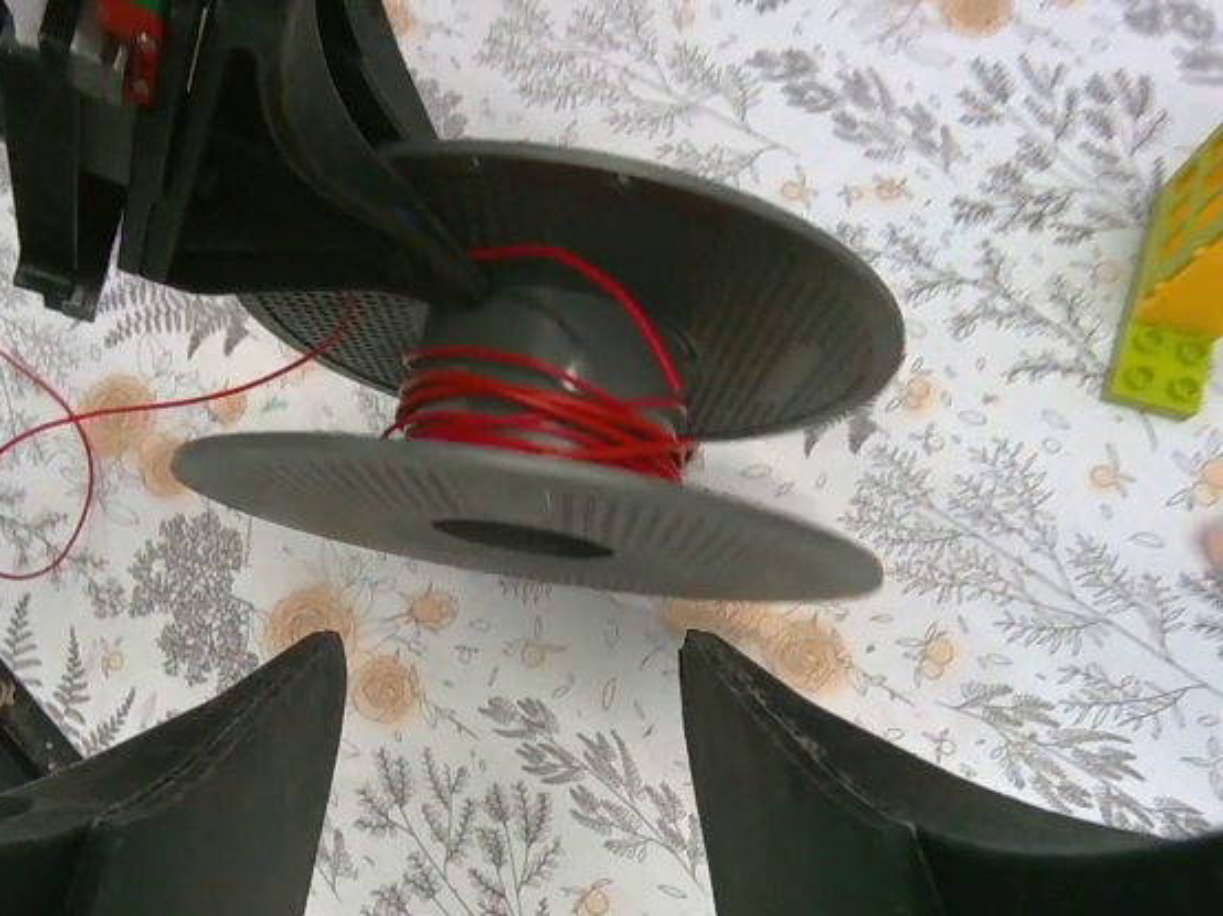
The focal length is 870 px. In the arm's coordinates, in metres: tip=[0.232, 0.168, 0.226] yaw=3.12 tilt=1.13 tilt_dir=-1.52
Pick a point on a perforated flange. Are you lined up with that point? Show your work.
Perforated flange: at (477, 508)
Spot straight below the gripper: (589, 715)
Gap right in the image ~ -0.014 m
Gap up in the image ~ 0.038 m
Image right, in the arm's axes = (cos(yaw), sin(yaw)) = (cos(3.12), sin(3.12)) = (-1.000, 0.022)
Image up, in the arm's axes = (-sin(yaw), cos(yaw)) = (-0.022, -1.000)
Move = gap right * image right + gap up * image up = -0.014 * (-1.000, 0.022) + 0.038 * (-0.022, -1.000) = (0.013, -0.038) m
Target = tip + move = (0.232, 0.168) + (0.013, -0.038) = (0.245, 0.130) m
Distance to move = sqrt(0.013**2 + (-0.038)**2) = 0.040 m
Lined up (within 0.02 m)? 0.040 >= 0.02, so no
